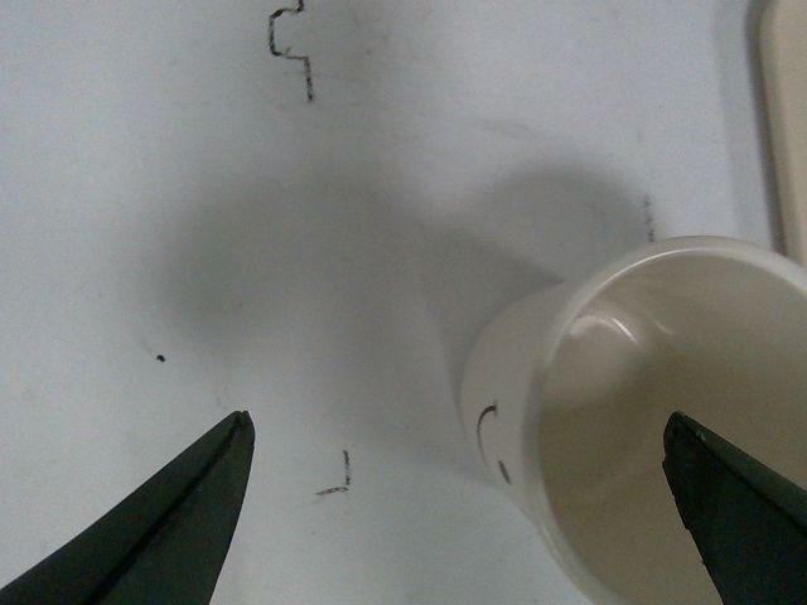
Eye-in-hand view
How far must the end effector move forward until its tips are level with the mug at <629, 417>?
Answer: 75mm
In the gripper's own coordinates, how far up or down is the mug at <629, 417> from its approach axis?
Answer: down: 69mm
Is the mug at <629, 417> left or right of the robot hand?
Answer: right
